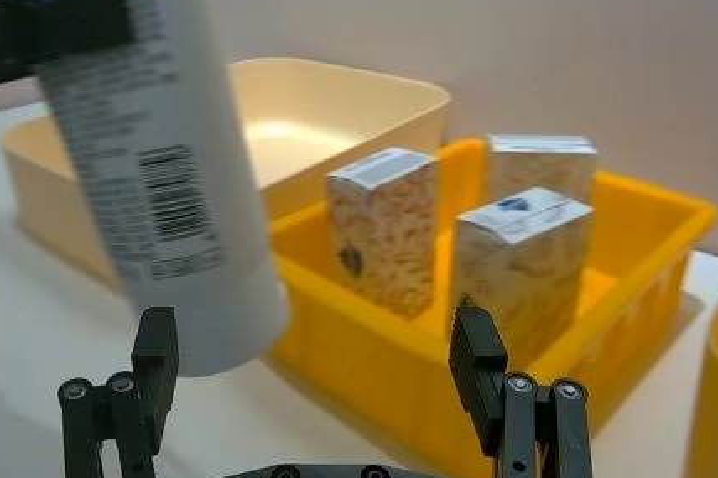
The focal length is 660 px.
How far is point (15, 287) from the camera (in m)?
0.459
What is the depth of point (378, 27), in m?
0.643
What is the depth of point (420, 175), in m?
0.377
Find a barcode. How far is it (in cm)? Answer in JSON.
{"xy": [166, 168], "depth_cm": 18.3}
